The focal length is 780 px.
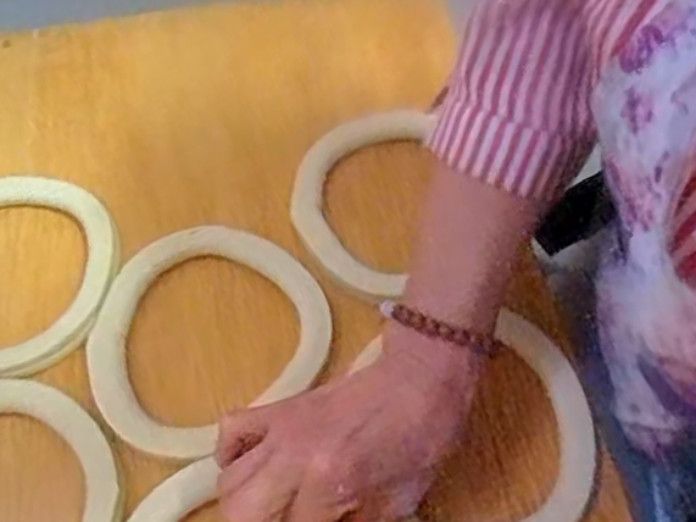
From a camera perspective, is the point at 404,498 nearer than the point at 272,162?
Yes

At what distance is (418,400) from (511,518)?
102mm

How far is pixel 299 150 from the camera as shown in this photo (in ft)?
1.944

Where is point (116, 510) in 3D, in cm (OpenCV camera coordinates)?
(-12.7, 13.6, 42.3)

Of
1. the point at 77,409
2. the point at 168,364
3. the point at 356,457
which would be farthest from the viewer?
the point at 168,364

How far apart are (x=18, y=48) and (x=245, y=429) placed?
0.397 meters

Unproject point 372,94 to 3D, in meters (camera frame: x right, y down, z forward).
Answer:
(0.019, -0.128, 0.607)

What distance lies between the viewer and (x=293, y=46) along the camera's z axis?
0.622 meters

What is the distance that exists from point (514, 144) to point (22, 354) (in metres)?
0.316

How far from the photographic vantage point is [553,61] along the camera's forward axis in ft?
1.180

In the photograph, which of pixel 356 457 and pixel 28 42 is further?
pixel 28 42

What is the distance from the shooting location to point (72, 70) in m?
0.605

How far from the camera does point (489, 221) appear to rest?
0.384 meters

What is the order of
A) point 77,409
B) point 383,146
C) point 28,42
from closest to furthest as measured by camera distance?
1. point 77,409
2. point 383,146
3. point 28,42

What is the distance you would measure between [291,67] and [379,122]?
10.5 centimetres

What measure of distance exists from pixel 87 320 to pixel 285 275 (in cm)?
12.7

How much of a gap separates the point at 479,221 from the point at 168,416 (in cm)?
23.5

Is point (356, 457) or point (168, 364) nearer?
point (356, 457)

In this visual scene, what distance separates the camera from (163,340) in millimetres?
502

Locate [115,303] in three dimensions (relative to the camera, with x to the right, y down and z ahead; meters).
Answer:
(-0.143, 0.026, 0.476)

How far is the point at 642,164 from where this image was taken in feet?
0.849

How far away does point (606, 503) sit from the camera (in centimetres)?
43.5

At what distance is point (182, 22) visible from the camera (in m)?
0.630
